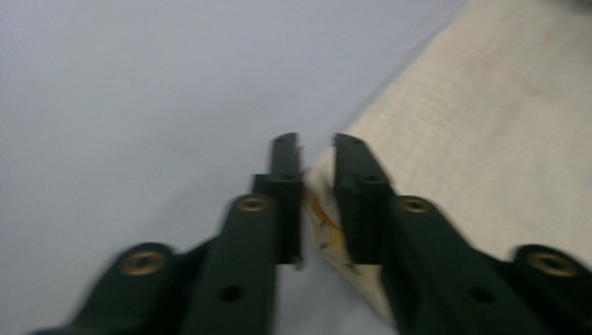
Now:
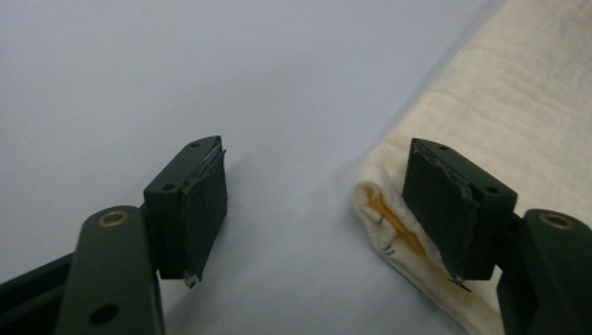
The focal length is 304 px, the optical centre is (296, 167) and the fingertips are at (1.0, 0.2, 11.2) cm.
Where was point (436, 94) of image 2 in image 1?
[372, 113]
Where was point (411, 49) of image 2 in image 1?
[349, 85]
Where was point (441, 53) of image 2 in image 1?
[374, 89]
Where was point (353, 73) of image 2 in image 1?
[301, 105]
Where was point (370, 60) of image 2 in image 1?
[316, 94]
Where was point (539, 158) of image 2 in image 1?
[447, 175]
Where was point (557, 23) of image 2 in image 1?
[465, 62]
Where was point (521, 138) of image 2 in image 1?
[439, 152]
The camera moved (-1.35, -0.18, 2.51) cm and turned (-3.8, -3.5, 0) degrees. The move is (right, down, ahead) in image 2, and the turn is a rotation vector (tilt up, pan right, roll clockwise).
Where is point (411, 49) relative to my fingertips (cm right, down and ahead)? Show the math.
Same point in image 1: (349, 85)
Lens distortion: small
Corrected for the turn = (349, 85) rotated by (3.8, 3.5, 0) degrees = (370, 62)
Disparity in x = 370 - 411 = -41 px
Pixels from centre = 370 - 296 = 74 px
Depth = (focal length * move right - pixels from centre * move ahead) / disparity = (304 * (-1.35) - 74 * 2.51) / (-41) = (-410.4 - 185.74) / (-41) = -596.14 / (-41) = 14.5 cm
Right of the camera = (x - centre x) * depth / focal length = (411 - 296) * 14.5 / 304 = 5.5 cm
Down from the camera = (y - centre y) * depth / focal length = (49 - 167) * 14.5 / 304 = -5.6 cm
Offset = (right, down, depth) - fingertips = (5.5, -5.6, 14.5) - (1.0, 0.2, 11.2) = (4.5, -5.8, 3.3) cm
Is that point where the fingertips would close? no
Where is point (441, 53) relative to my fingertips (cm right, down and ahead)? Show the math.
Same point in image 1: (374, 89)
Lens distortion: small
Corrected for the turn = (374, 89) rotated by (3.8, 3.5, 0) degrees = (396, 65)
Disparity in x = 396 - 441 = -45 px
Pixels from centre = 396 - 296 = 100 px
Depth = (focal length * move right - pixels from centre * move ahead) / disparity = (304 * (-1.35) - 100 * 2.51) / (-45) = (-410.4 - 251) / (-45) = -661.4 / (-45) = 14.7 cm
Right of the camera = (x - centre x) * depth / focal length = (441 - 296) * 14.7 / 304 = 7.0 cm
Down from the camera = (y - centre y) * depth / focal length = (53 - 167) * 14.7 / 304 = -5.5 cm
Offset = (right, down, depth) - fingertips = (7.0, -5.5, 14.7) - (1.0, 0.2, 11.2) = (6.0, -5.7, 3.5) cm
Is that point where the fingertips would close? no
